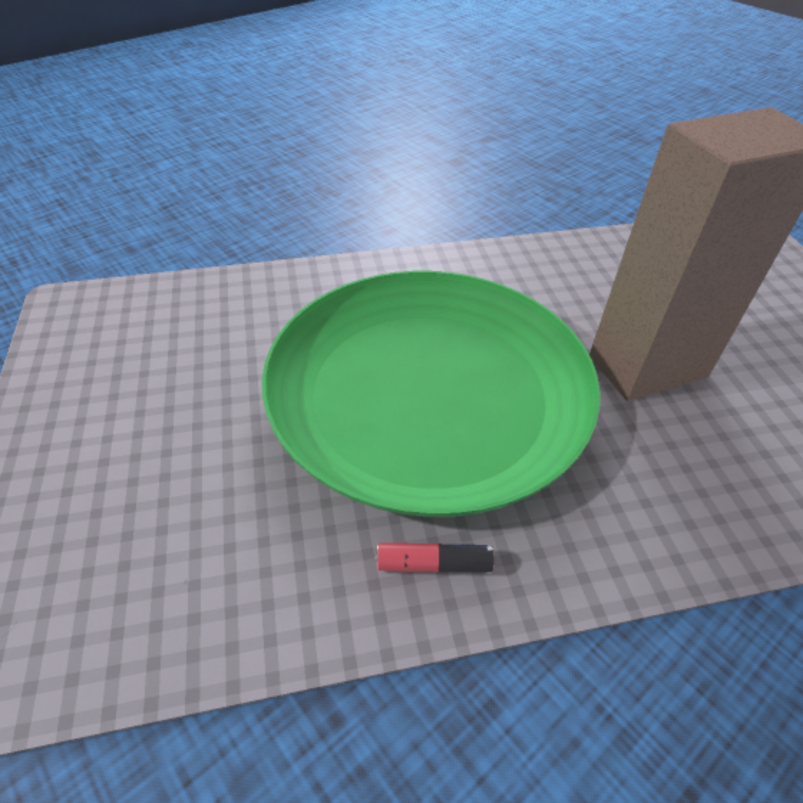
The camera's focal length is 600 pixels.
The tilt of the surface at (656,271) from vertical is 0 degrees.
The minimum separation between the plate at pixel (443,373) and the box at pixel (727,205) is 1 cm.
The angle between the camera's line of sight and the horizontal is 48 degrees.
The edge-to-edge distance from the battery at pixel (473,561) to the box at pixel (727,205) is 11 cm.
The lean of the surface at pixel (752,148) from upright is 90 degrees.
